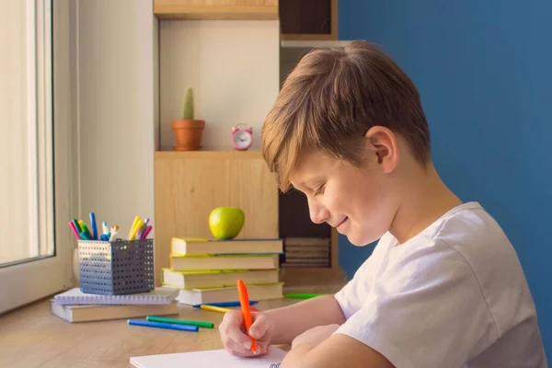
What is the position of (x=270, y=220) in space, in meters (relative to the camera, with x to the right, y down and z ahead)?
(-0.01, 0.09, 1.75)

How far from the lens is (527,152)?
2631 millimetres

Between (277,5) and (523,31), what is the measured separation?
1.29 m

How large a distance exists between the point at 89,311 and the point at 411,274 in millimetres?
709

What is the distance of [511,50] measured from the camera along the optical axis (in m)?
2.64

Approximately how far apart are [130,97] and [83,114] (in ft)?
0.40

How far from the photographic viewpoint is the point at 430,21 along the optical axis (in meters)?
2.70

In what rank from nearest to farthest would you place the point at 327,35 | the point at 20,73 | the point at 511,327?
the point at 511,327
the point at 20,73
the point at 327,35

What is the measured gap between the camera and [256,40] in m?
1.78

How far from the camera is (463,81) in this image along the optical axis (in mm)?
2686

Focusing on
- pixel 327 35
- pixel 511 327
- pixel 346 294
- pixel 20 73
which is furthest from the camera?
pixel 327 35

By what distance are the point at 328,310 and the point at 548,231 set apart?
1689 mm

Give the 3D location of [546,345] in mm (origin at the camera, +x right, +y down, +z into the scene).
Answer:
(982, 587, 2570)

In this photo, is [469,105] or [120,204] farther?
[469,105]

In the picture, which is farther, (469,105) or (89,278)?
(469,105)

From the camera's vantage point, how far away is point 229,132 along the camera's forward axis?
1.80m

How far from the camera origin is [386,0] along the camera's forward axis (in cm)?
271

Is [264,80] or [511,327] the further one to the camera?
[264,80]

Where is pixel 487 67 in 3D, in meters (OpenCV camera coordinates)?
(0.80, -0.44, 2.67)

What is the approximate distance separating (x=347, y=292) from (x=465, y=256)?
1.33 feet

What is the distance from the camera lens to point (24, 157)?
5.10 ft

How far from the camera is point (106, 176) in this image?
174 cm

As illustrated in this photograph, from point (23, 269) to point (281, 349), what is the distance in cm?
63
